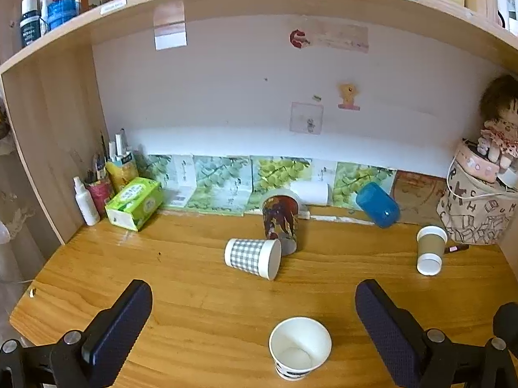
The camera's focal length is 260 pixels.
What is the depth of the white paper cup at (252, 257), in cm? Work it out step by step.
Physical size ≈ 5.7 cm
Endpoints: (252, 273), (253, 239)
Size in the image = √((253 − 252)² + (273 − 239)²) = 34 px
Depth = focal length × physical size / size in the image = 260 × 5.7 / 34 = 43.6 cm
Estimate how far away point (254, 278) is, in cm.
45.1
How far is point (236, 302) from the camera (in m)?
0.411
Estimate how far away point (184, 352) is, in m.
0.335
